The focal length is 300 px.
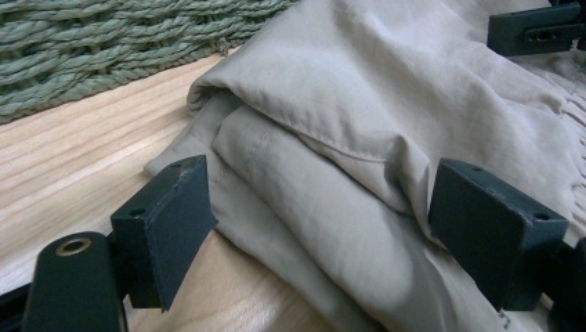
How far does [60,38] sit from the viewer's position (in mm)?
91

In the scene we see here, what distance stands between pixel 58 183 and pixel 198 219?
0.173 ft

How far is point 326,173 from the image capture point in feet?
0.303

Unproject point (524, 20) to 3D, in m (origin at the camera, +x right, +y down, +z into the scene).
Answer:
(0.128, -0.081, 0.165)

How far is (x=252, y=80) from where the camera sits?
97 millimetres

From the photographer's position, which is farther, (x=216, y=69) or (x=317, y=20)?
(x=317, y=20)

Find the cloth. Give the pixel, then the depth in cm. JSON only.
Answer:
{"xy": [346, 159], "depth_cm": 9.4}

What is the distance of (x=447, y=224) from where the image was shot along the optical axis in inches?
3.19

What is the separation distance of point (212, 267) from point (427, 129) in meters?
0.085

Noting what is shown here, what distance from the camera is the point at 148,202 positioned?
0.063 meters

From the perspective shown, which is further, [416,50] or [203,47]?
[203,47]

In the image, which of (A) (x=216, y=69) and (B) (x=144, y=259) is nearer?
(B) (x=144, y=259)

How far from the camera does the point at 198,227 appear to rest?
79 mm

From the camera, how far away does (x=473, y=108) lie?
100 millimetres

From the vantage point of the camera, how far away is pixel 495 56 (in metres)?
0.159

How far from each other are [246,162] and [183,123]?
3.8cm

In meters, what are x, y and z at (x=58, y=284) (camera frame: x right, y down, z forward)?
(-0.040, 0.020, 0.050)

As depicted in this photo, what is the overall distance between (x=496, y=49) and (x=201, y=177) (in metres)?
0.189
